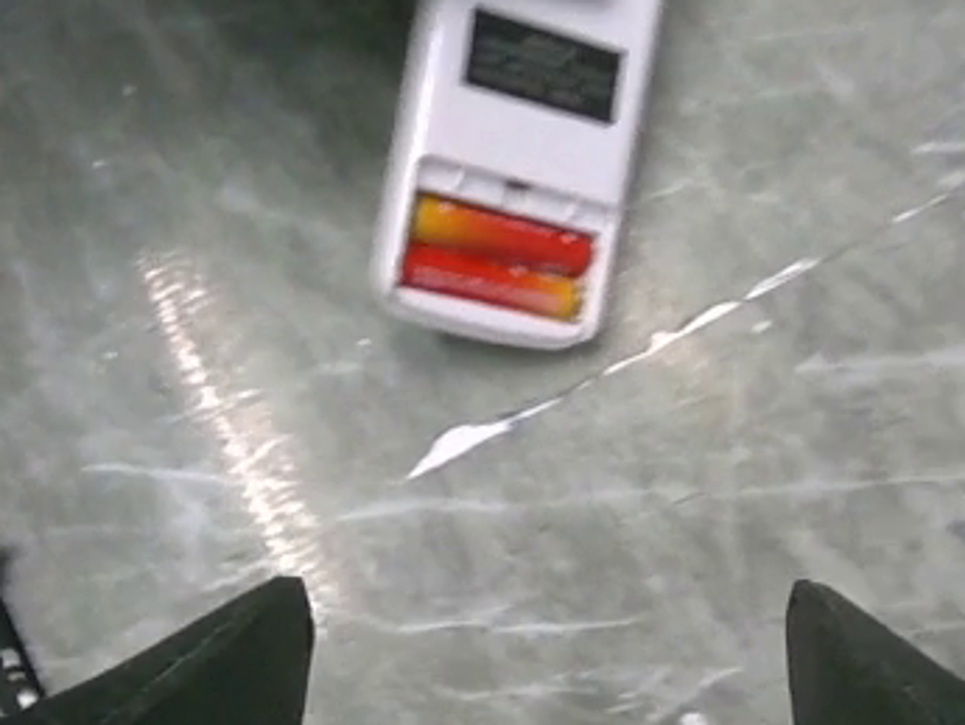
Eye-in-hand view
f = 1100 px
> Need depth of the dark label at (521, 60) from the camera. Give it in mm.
~239 millimetres
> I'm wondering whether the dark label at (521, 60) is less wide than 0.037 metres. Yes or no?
yes
